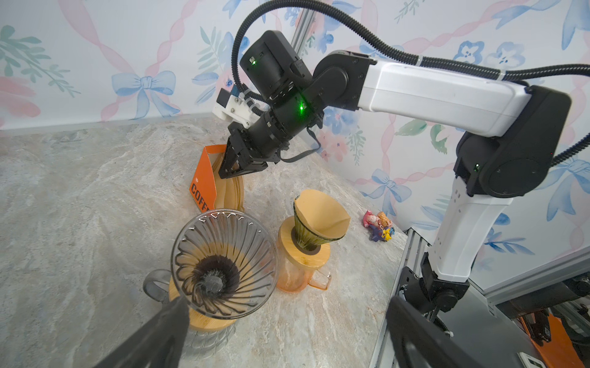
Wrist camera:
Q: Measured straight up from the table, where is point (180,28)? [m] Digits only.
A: 0.204
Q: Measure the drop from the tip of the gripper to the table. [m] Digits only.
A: 0.283
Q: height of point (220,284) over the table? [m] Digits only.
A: 0.098
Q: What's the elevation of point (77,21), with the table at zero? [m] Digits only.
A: 0.179
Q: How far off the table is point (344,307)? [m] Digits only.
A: 0.000
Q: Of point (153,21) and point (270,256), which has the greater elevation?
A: point (153,21)
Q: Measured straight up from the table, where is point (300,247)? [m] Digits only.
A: 0.101
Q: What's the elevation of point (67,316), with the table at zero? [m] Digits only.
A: 0.000
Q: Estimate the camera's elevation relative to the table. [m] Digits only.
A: 0.376
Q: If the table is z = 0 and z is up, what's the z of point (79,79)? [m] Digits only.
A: 0.080
